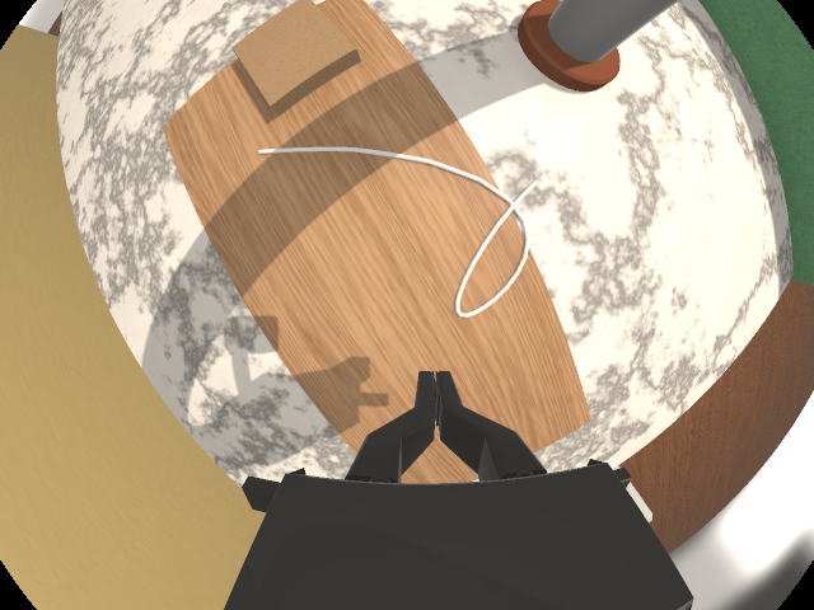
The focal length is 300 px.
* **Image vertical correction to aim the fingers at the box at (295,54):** up
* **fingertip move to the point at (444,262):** 12 mm right / 46 mm up / 92 mm forward
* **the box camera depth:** 152 mm
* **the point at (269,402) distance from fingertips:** 187 mm
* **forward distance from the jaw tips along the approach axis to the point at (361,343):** 93 mm
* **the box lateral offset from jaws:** 95 mm left
